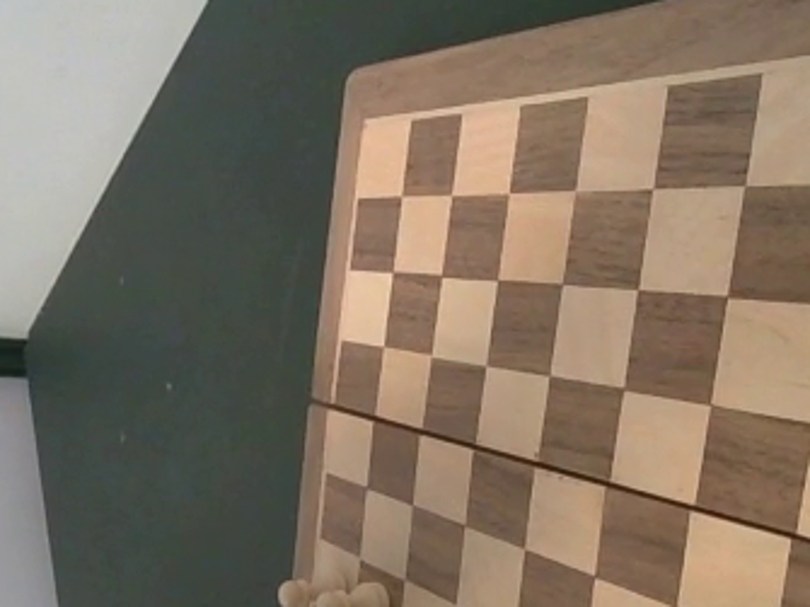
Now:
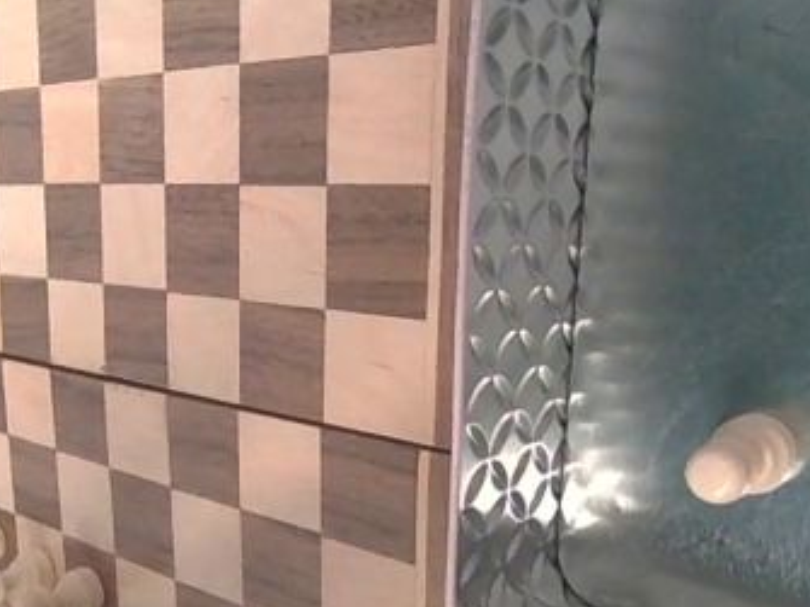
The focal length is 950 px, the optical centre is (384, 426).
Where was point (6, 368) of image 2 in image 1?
[423, 444]
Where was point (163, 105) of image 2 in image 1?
[648, 218]
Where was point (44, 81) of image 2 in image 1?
[515, 189]
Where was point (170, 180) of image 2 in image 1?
[645, 287]
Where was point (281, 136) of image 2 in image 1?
[785, 256]
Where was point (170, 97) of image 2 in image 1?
[657, 212]
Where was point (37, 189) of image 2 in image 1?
[489, 285]
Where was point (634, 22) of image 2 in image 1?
out of view
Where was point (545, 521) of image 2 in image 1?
out of view
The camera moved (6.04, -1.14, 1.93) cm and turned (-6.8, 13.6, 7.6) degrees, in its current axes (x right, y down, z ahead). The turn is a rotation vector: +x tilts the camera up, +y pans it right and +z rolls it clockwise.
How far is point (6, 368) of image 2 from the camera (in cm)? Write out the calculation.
Match in image 1: (423, 444)
Lens distortion: small
With the camera's turn undone = (423, 444) rotated by (6.8, -13.6, -7.6) degrees = (190, 340)
Disparity in x = 190 − 6 = 184 px
Pixels from centre = 190 − 384 = -194 px
Depth = (focal length × move right − pixels from centre × move ahead) / disparity = (950 × 6.04 − (-194) × 1.93) / 184 = (5738 − (-374.42)) / 184 = 6112.42 / 184 = 33.2 cm
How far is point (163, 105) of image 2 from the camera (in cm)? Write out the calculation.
Match in image 1: (648, 218)
Lens distortion: small
With the camera's turn undone = (648, 218) rotated by (6.8, -13.6, -7.6) degrees = (384, 86)
Disparity in x = 384 − 163 = 221 px
Pixels from centre = 384 − 384 = 0 px
Depth = (focal length × move right − pixels from centre × move ahead) / disparity = (950 × 6.04 − 0 × 1.93) / 221 = (5738 − 0) / 221 = 5738 / 221 = 26.0 cm
